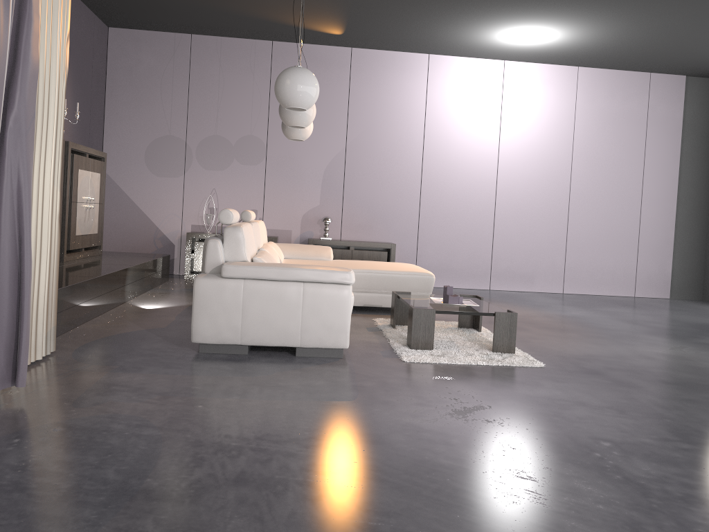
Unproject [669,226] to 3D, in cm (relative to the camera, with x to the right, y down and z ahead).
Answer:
(423, -13, 825)

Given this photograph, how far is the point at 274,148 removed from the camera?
7748 mm

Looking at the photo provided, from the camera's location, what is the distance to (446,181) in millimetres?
7958

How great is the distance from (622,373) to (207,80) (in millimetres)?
5915

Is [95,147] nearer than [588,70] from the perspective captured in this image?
Yes

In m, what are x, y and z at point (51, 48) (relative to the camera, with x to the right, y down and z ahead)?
(-1.54, -0.95, 3.12)

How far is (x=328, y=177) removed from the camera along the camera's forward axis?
7.82m

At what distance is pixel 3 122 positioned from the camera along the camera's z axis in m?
2.51

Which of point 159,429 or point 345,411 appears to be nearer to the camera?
point 159,429

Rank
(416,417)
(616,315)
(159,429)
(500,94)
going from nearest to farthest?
1. (159,429)
2. (416,417)
3. (616,315)
4. (500,94)

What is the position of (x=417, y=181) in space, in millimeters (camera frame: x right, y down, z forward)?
(819, -705, 7927)

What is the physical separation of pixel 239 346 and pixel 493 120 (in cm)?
547

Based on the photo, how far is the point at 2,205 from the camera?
249 centimetres

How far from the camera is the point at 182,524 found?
5.39 ft

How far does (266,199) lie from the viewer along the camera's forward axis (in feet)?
25.5

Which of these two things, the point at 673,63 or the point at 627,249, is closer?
the point at 673,63

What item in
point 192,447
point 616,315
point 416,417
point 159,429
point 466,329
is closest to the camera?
point 192,447

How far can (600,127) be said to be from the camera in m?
8.12

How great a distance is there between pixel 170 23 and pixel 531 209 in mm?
5055

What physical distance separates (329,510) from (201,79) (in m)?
6.73

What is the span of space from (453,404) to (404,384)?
0.36 metres

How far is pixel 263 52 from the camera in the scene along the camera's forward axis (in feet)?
25.2

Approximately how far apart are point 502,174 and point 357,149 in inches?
75.8
